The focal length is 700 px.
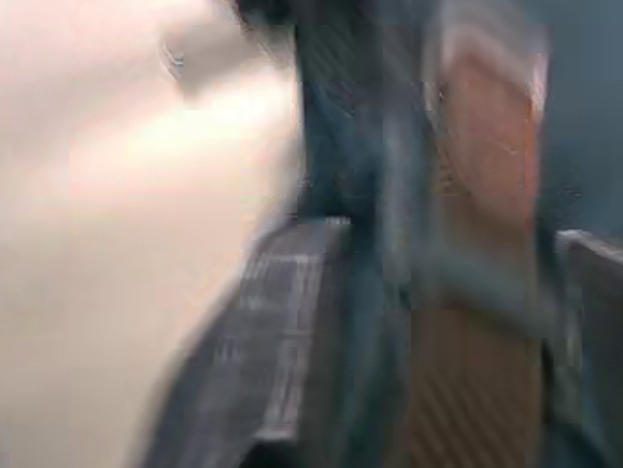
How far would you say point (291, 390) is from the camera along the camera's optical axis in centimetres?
6.3

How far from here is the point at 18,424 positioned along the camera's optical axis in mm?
246

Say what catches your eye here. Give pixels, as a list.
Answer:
- belt (483, 150)

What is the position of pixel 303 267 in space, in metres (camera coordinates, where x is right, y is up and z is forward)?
(-0.001, -0.003, 0.076)

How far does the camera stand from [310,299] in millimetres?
71

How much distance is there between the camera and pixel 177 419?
0.209 feet

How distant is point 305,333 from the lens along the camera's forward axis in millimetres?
67

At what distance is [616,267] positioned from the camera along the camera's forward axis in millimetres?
80

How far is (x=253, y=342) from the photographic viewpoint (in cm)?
6.7

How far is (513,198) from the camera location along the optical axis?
157 millimetres
